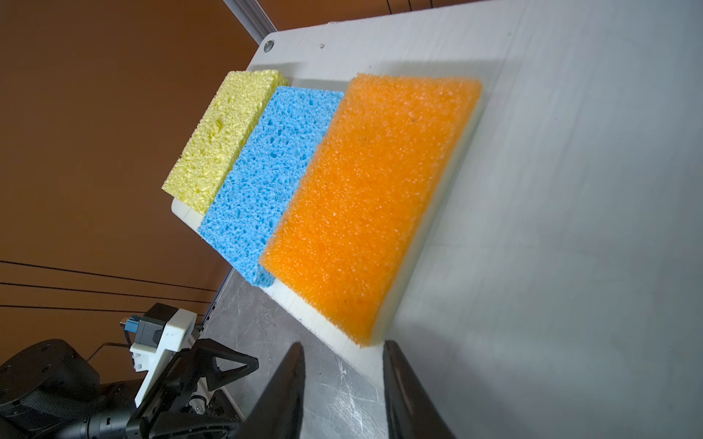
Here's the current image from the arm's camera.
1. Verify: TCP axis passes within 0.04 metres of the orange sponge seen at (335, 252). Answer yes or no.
Yes
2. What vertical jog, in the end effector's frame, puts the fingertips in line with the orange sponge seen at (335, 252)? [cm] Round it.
up: 2
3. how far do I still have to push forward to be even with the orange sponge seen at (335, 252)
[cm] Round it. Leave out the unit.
3
